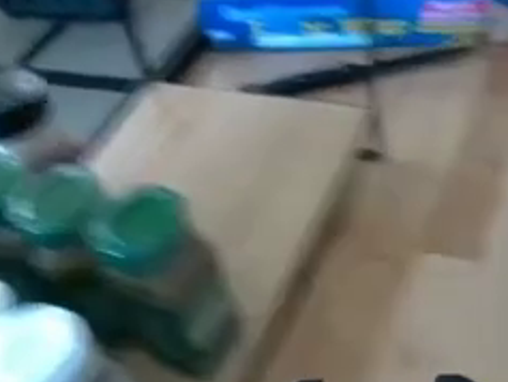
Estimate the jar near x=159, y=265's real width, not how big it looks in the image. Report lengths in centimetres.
approximately 4 cm

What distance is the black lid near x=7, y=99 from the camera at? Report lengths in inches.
approximately 15 in

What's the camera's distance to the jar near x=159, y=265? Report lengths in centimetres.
approximately 31 cm

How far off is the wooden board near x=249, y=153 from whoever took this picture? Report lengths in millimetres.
approximately 503 mm

